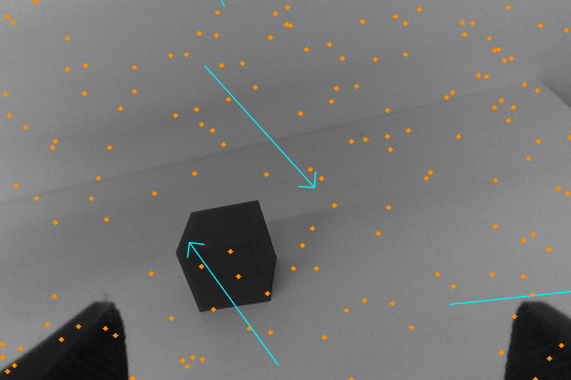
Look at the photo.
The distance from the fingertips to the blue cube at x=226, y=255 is 11.2 inches.
